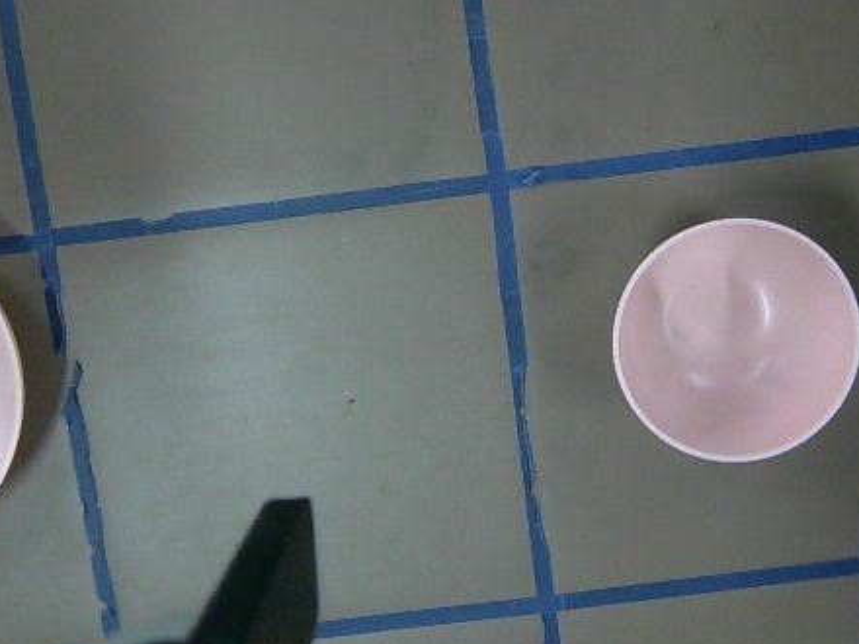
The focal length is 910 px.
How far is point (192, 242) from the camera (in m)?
0.484
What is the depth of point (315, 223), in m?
0.484
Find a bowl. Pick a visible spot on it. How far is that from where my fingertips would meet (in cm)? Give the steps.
Where the fingertips would meet: at (584, 514), depth: about 16.0 cm
Bowl: at (736, 326), depth: about 48.7 cm
Forward = object depth - fingertip depth = 48.7 - 16.0 = 32.7 cm
Right of the fingertips: about 10.6 cm
Down from the fingertips: about 1.7 cm
Distance = sqrt(forward^2 + right^2 + down^2) = sqrt(32.7^2 + 10.6^2 + 1.7^2) = 34.4 cm
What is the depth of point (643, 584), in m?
0.507
